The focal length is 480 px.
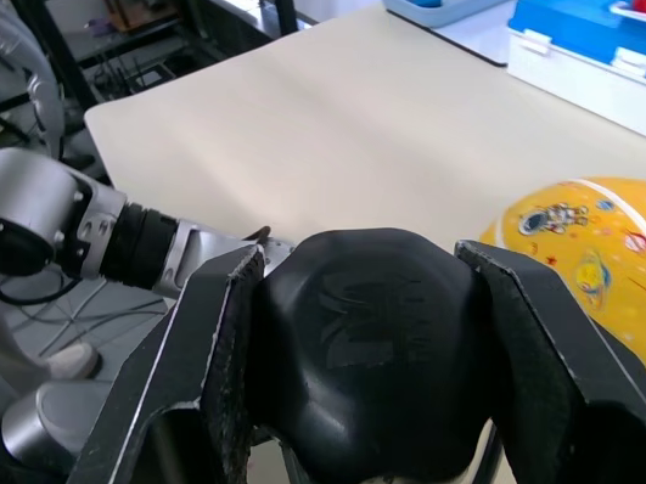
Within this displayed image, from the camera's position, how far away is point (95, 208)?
1.056 ft

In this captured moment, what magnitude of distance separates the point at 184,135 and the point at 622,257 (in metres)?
0.55

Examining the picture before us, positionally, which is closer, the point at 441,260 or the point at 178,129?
the point at 441,260

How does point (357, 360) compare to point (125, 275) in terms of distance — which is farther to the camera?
point (125, 275)

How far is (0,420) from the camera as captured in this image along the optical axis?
1.529 feet

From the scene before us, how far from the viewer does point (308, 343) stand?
73mm

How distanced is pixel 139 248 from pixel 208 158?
0.29 meters

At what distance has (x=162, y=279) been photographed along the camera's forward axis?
0.34m

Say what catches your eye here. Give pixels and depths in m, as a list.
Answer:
- black handle (366, 348): 0.072 m

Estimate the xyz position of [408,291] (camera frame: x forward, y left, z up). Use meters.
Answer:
(0.078, -0.014, -0.008)

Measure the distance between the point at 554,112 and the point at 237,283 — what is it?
0.58 metres

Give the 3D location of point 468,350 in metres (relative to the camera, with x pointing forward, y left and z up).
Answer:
(0.074, -0.022, -0.017)

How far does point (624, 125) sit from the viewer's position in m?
0.52

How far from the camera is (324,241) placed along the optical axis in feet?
0.28

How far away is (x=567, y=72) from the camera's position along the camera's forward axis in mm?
543

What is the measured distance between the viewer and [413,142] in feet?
1.84

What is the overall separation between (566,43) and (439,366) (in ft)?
1.88

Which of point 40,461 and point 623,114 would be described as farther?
point 623,114
